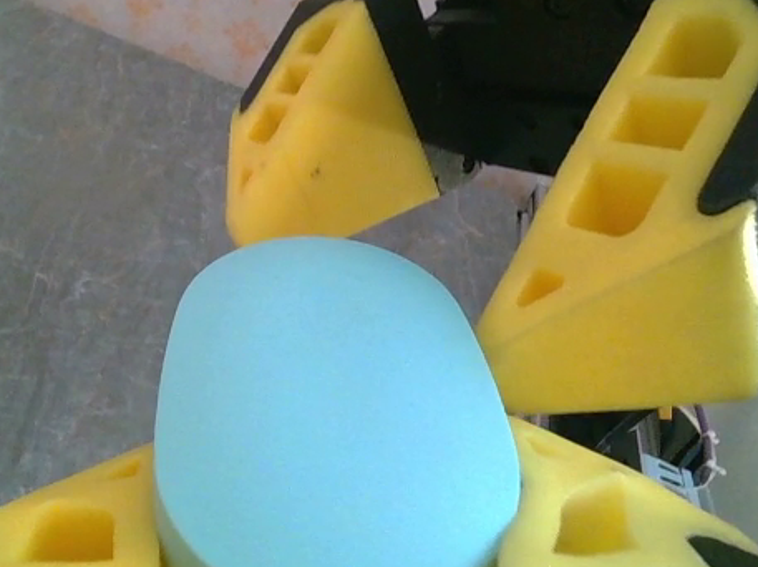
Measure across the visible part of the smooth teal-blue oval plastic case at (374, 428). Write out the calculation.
True size ~ 3.8 cm
Edges: (156, 428), (508, 428)
Apparent size = 508 - 156 = 352 px
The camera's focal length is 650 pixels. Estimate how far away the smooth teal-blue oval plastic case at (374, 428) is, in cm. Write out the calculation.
Distance from the camera = focal length * true size / apparent size = 650 * 3.8 / 352 = 7.0 cm
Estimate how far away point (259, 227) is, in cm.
14.1
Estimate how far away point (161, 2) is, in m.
0.777
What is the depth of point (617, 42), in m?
0.133
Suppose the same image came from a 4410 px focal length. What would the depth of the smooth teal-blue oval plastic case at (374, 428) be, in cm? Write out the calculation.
Distance from the camera = focal length * true size / apparent size = 4410 * 3.8 / 352 = 47.6 cm
